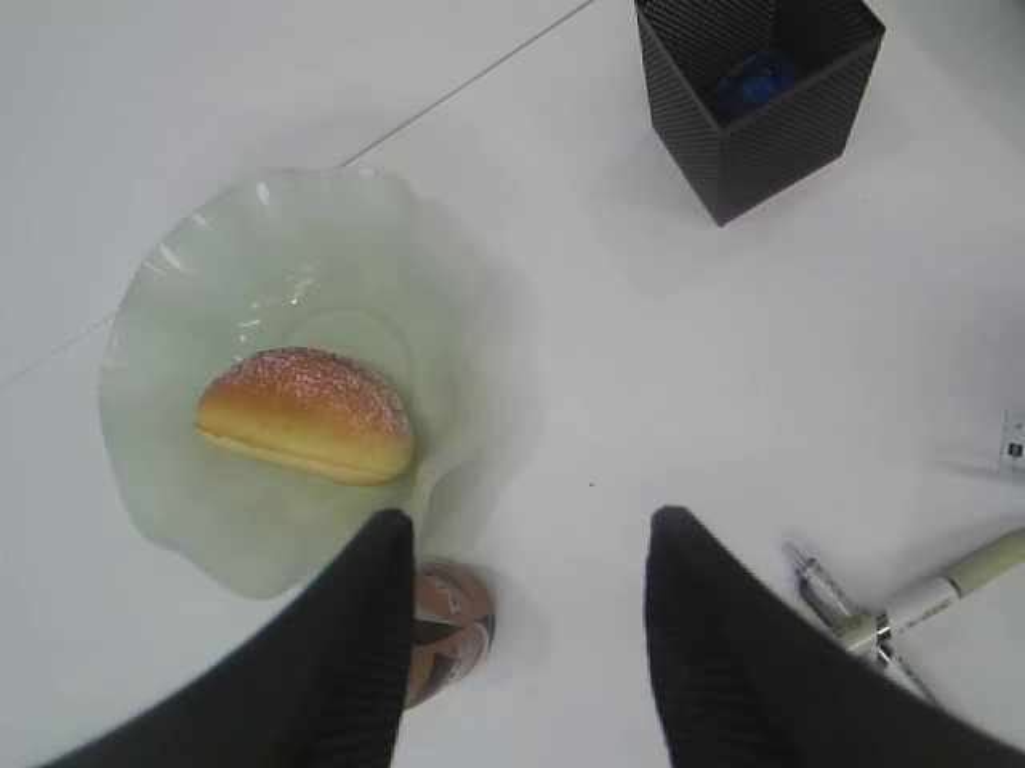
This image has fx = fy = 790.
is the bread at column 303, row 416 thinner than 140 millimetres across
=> yep
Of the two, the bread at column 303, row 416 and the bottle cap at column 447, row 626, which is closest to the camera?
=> the bottle cap
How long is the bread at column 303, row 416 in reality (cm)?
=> 10.5 centimetres
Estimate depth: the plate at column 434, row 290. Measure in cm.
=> 41.9 centimetres
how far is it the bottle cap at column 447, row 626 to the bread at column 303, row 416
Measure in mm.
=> 121 millimetres
